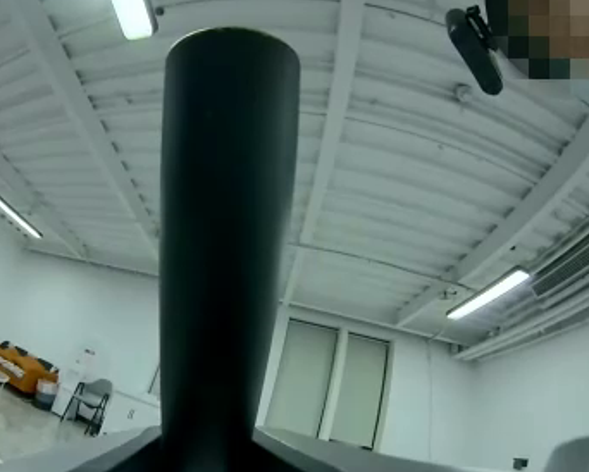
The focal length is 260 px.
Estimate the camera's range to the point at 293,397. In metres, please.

The point at 293,397 sits about 3.393m away.

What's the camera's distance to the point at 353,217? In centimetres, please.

The point at 353,217 sits about 265.1cm away.

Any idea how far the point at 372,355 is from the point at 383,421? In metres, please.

It's about 1.006m.

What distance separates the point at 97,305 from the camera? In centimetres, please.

Maybe 347.4cm.

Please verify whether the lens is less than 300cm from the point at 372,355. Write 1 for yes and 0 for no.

0

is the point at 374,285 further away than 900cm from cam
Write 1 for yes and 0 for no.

0

